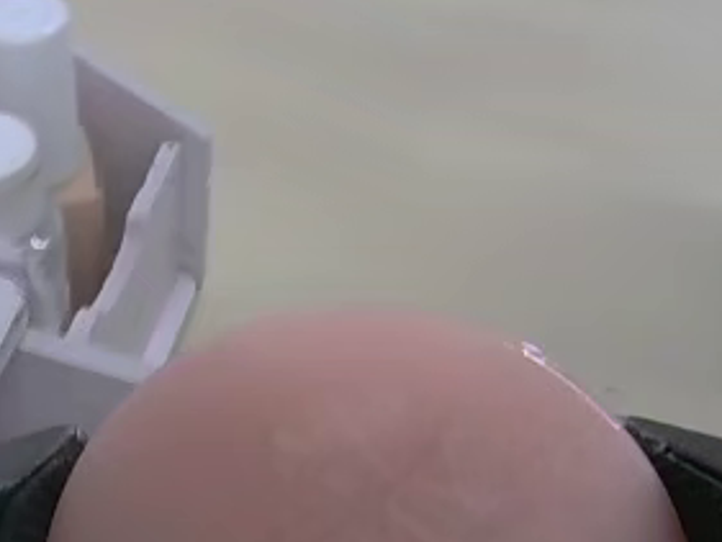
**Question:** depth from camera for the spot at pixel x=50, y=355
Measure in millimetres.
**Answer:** The camera is 174 millimetres from the spot at pixel x=50, y=355.

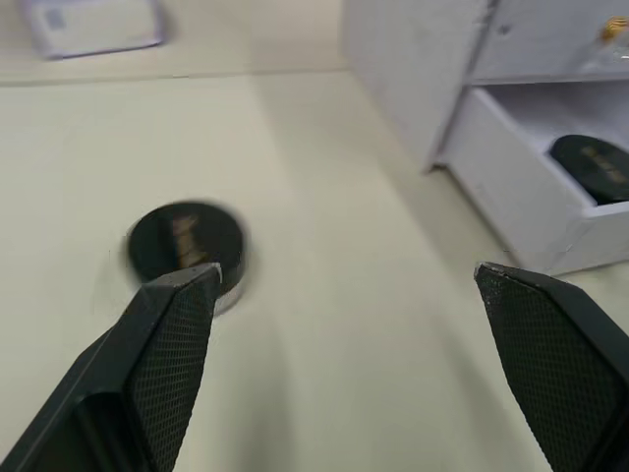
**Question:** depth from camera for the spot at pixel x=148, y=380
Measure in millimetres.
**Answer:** The camera is 62 millimetres from the spot at pixel x=148, y=380.

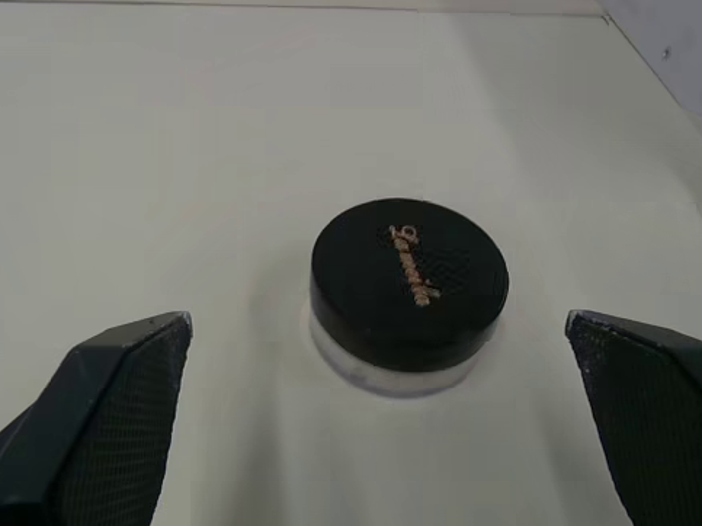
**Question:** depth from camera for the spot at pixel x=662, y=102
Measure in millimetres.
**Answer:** The camera is 279 millimetres from the spot at pixel x=662, y=102.

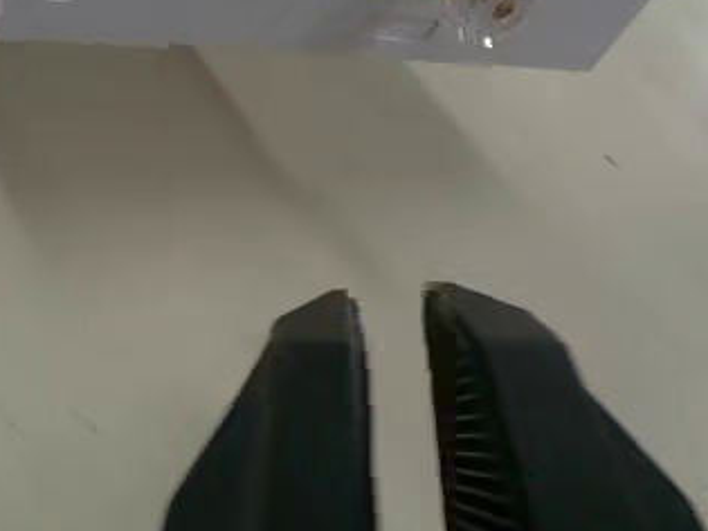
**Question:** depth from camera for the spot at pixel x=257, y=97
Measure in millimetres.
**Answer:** The camera is 261 millimetres from the spot at pixel x=257, y=97.

